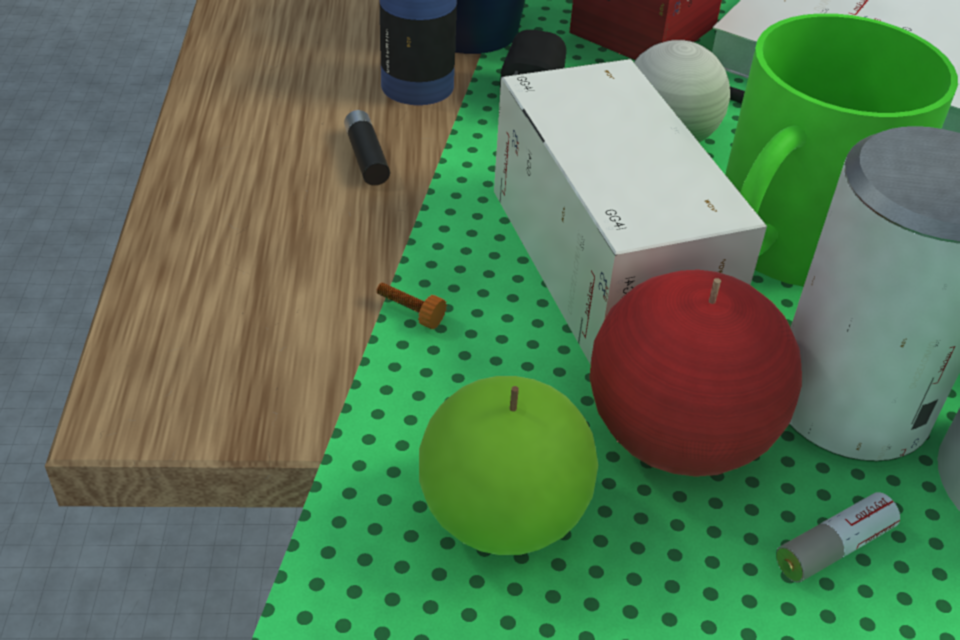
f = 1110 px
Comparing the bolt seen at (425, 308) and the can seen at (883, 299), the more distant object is the bolt.
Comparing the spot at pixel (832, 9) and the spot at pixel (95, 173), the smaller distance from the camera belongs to the spot at pixel (832, 9).
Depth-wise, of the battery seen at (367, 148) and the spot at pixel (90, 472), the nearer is the spot at pixel (90, 472).
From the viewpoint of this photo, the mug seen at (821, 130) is 47.3 cm away.
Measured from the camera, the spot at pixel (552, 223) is 49.5 cm away.
